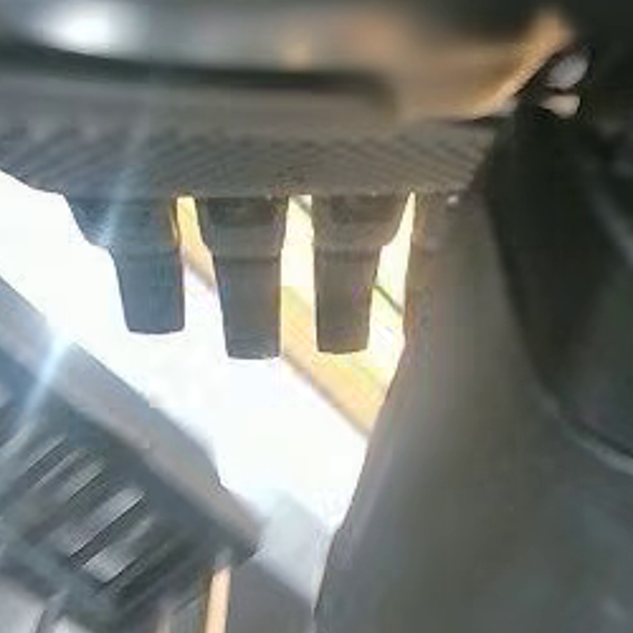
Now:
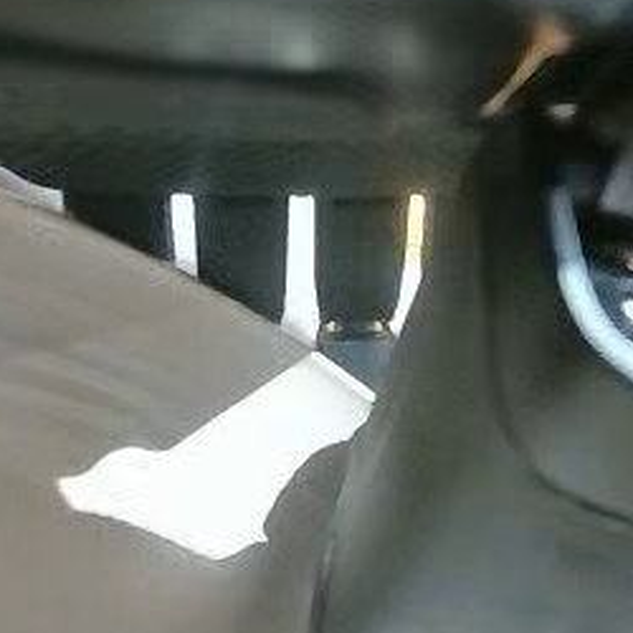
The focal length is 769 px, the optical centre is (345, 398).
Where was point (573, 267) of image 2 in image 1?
moved
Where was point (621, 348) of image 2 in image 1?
moved
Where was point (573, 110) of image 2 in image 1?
on the gripper
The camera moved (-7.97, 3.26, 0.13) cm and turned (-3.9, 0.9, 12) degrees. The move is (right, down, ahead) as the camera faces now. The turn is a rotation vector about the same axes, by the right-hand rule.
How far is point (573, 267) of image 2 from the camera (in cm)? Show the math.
In image 1: it moved, so can't triangulate
Depth by eye ~ 4.8 cm
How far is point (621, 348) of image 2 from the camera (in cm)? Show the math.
In image 1: it moved, so can't triangulate
Depth by eye ~ 4.7 cm
